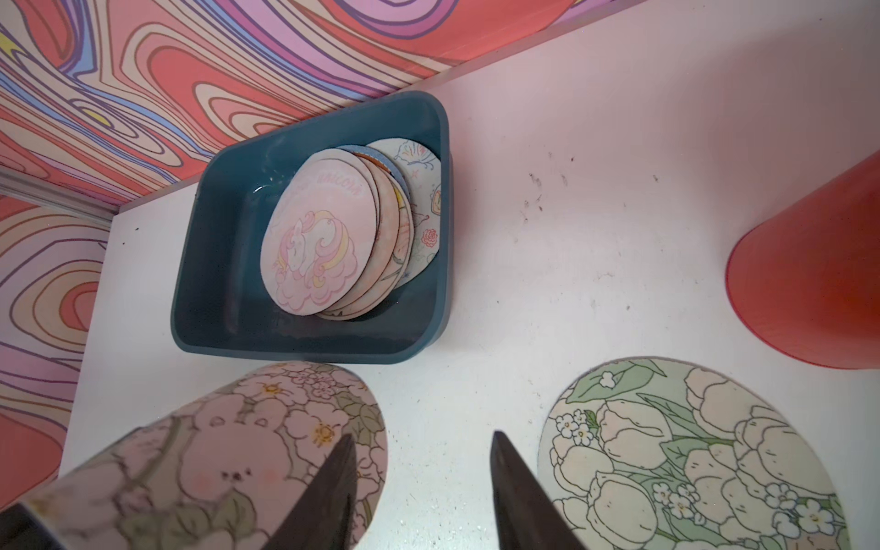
Q1. I need to know whether the pink bear coaster at 319,237 is less than 67 centimetres from the hand's fingertips.
(a) Yes
(b) No
A1. (a)

Q2. I need to know whether the floral coaster at 673,463 is less than 55 centimetres from the hand's fingertips.
(a) Yes
(b) No
A2. (a)

